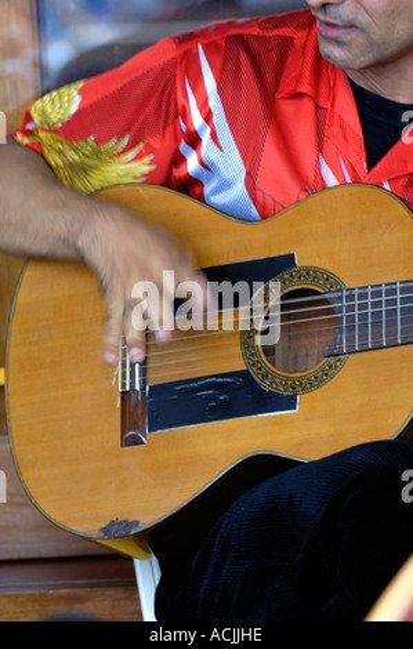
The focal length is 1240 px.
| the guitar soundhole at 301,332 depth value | 1.25 m |
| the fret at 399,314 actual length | 0.06 m |
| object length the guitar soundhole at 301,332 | 0.09 m |
